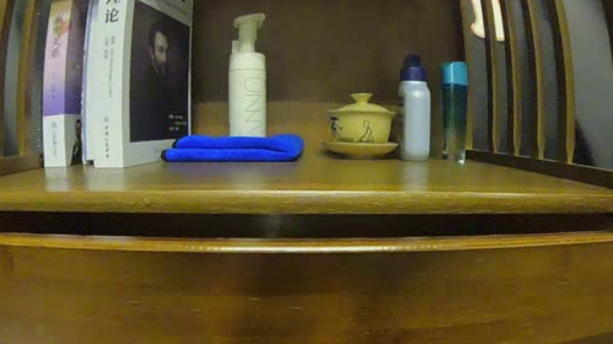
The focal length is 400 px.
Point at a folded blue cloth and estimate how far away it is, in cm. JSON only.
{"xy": [235, 149], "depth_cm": 40.4}
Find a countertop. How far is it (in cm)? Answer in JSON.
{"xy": [457, 193], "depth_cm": 21.4}
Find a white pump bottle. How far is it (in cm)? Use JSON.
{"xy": [247, 80], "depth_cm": 43.1}
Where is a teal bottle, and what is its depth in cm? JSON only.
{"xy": [455, 108], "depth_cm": 44.1}
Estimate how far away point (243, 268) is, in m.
0.142
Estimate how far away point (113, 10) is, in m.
0.316
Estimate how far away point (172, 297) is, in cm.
14.7
